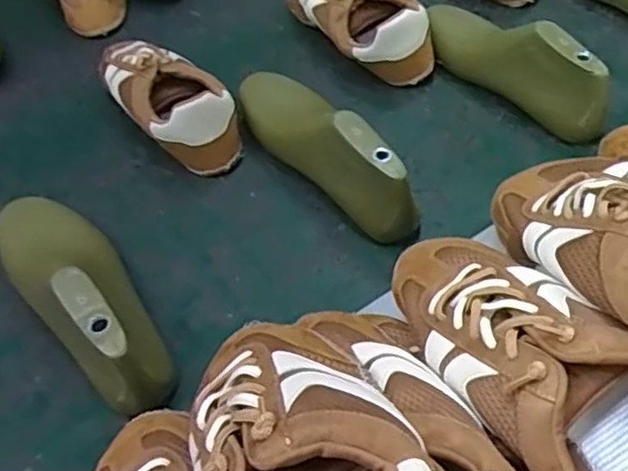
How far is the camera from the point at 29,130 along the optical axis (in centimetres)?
71.2

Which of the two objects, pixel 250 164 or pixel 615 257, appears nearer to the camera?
pixel 615 257

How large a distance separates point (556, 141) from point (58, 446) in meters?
0.521

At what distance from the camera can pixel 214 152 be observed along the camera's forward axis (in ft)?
2.163

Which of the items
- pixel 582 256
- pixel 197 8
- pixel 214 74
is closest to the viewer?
pixel 582 256

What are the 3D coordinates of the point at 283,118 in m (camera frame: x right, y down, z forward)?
(-0.027, -0.107, 0.611)

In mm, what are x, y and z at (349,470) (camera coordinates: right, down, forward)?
(15, 101, 288)

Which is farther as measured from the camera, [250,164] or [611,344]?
[250,164]

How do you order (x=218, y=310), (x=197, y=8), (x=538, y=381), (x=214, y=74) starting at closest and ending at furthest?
(x=538, y=381) < (x=218, y=310) < (x=214, y=74) < (x=197, y=8)

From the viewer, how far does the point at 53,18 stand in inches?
34.45

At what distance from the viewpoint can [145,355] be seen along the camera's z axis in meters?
0.488

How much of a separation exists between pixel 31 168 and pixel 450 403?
0.530 meters

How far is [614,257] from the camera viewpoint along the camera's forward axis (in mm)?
345

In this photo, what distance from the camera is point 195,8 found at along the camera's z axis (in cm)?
85.6

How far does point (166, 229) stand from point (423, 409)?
1.183 ft

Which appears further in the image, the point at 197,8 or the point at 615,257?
the point at 197,8

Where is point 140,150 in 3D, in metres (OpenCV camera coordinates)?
(-0.176, -0.087, 0.691)

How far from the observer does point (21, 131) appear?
700mm

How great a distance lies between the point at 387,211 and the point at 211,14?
0.427 meters

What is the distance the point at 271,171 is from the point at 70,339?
0.251 meters

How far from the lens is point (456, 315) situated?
0.379 m

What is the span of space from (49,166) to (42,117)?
2.28 inches

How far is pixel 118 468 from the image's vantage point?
36.6 cm
